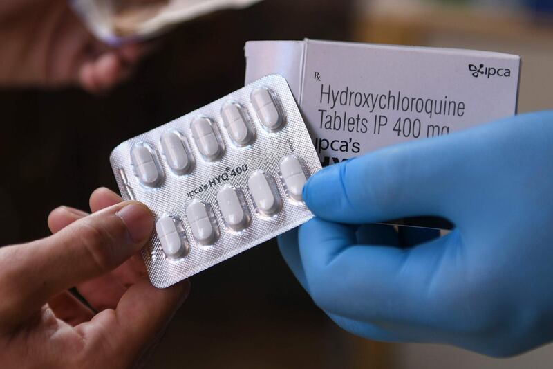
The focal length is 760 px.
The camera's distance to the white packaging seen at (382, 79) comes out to 283 millimeters.
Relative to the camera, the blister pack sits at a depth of 290 millimeters.
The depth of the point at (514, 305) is 264 millimeters.
